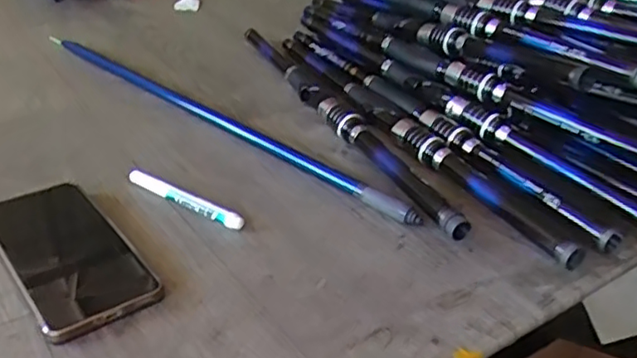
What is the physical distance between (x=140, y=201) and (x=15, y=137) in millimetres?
177

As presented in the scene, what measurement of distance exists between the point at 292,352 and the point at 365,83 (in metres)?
0.396

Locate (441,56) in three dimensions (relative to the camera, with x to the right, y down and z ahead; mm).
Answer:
(129, -128, 639)

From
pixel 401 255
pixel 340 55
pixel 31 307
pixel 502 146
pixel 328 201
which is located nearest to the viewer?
pixel 31 307

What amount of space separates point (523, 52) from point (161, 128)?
353 millimetres

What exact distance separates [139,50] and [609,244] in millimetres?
618

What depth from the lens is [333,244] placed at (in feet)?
1.525

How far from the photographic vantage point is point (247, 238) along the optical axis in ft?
1.525

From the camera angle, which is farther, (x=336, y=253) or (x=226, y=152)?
(x=226, y=152)

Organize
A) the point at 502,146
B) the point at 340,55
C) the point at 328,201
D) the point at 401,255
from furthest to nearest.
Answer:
the point at 340,55 > the point at 502,146 > the point at 328,201 > the point at 401,255

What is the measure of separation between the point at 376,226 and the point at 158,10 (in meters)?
0.663

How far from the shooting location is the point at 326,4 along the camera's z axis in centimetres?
87.4

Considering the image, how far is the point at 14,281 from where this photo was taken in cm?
40.0

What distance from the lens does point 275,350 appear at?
36.5 centimetres

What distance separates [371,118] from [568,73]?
0.659ft

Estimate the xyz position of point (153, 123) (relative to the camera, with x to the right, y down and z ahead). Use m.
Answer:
(-0.169, -0.057, 0.625)

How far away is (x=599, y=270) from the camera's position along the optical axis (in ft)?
1.481

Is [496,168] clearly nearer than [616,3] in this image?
Yes

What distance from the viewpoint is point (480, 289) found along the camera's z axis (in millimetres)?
422

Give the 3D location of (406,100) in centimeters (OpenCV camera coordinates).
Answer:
(9.3, -8.2, 64.1)

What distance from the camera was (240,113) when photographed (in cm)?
65.6

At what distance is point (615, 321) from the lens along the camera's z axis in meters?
0.962

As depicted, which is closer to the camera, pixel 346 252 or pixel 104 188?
pixel 346 252
